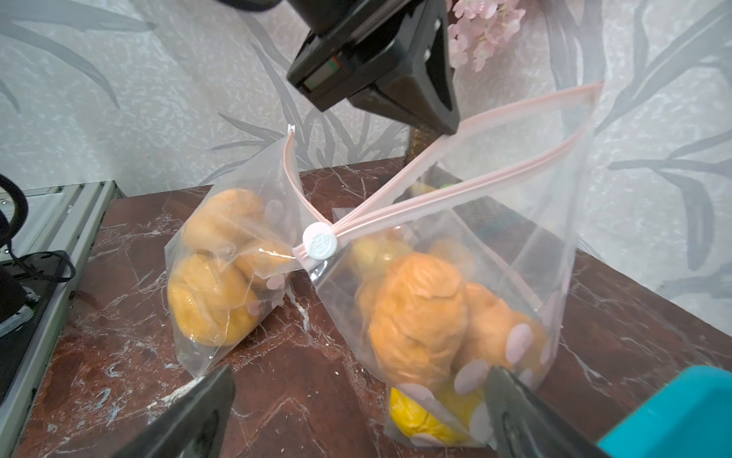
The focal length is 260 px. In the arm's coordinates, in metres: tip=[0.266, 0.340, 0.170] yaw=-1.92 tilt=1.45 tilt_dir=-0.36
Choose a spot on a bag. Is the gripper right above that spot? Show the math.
Bag: pixel (230, 260)
Where the gripper would land: below the picture
Offset right in the picture ≈ -0.104 m
Offset up in the picture ≈ 0.112 m
Picture right, in the arm's axes = (cos(yaw), sin(yaw)) = (cos(-1.92), sin(-1.92)) = (-0.342, -0.940)
Picture up, in the arm's axes = (-sin(yaw), cos(yaw)) = (0.940, -0.342)
Move = offset right × picture right + offset up × picture up = -0.104 × (-0.342, -0.940) + 0.112 × (0.940, -0.342) = (0.141, 0.059) m
Goal = tip + move = (0.266, 0.340) + (0.141, 0.059) = (0.407, 0.399) m
Distance to move = √(0.141² + 0.059²) = 0.153 m
Lined up (within 0.02 m)? 0.153 ≥ 0.02, so no
